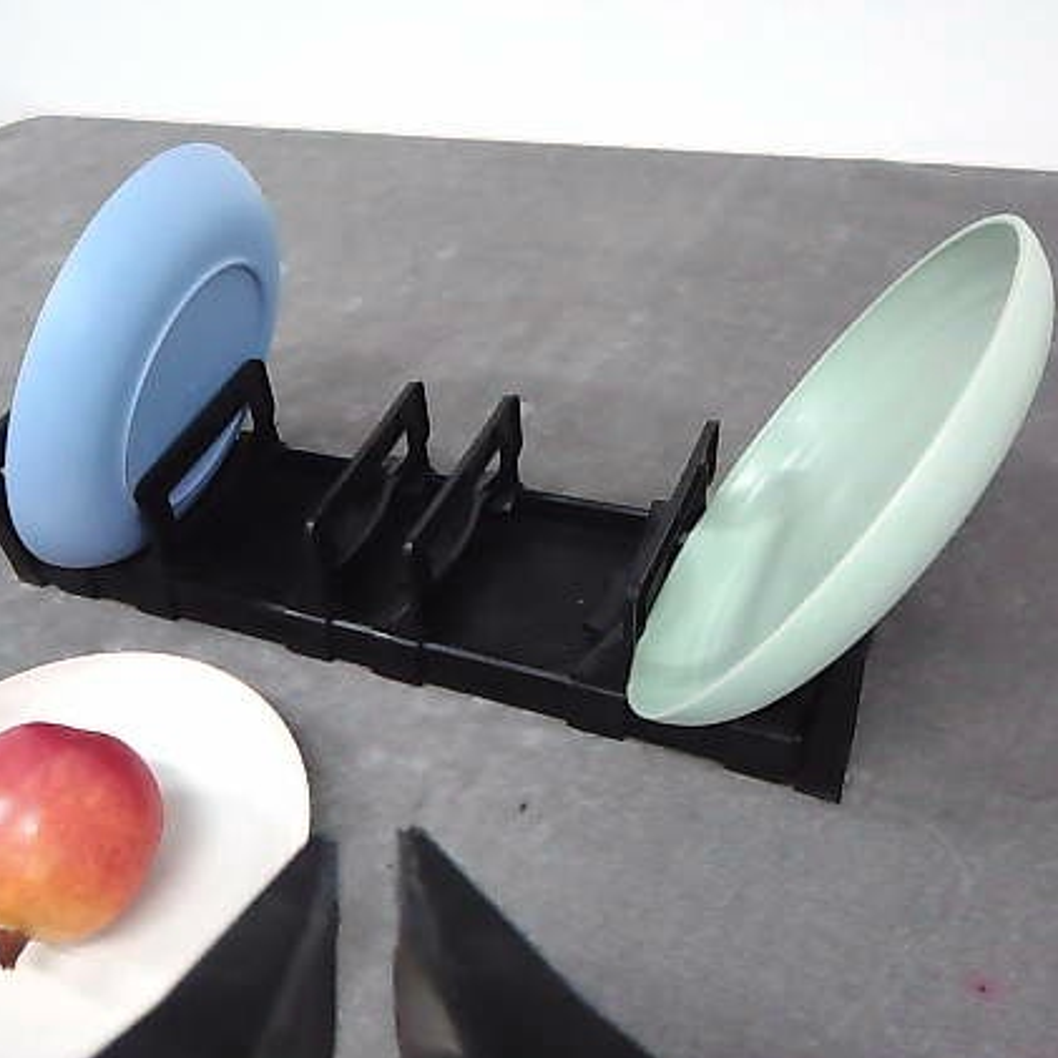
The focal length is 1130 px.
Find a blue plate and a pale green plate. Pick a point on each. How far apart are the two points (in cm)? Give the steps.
Blue plate: pixel (167, 290), depth ~ 45.6 cm
Pale green plate: pixel (875, 458), depth ~ 42.5 cm
Gap in the image plane ~ 27.9 cm
Depth gap = 45.6 - 42.5 = 3.1 cm
Distance = sqrt(gap in the image plane**2 + depth gap**2) = sqrt(27.9**2 + 3.1**2) = 28.1 cm
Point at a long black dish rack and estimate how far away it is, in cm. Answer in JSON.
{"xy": [478, 584], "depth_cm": 52.0}
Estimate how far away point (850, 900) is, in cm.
38.5
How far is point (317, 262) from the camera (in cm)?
76.6
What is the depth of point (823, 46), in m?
0.693
